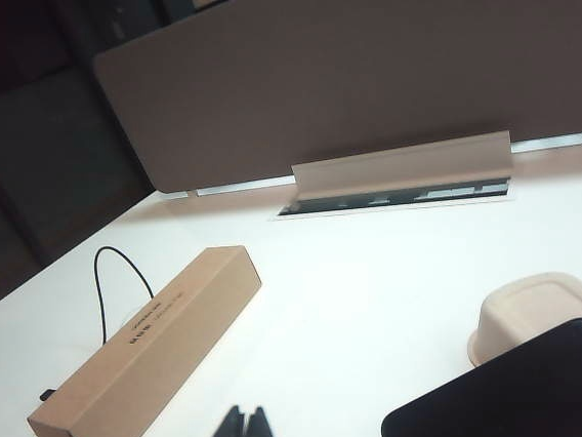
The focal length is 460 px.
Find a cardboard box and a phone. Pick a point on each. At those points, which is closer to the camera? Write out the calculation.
Cardboard box: at (88, 425), depth ≈ 40.6 cm
Phone: at (530, 412), depth ≈ 28.1 cm
Comparison: 28.1 < 40.6
Closer: phone
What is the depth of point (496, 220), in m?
0.575
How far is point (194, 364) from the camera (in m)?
0.514
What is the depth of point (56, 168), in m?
3.041
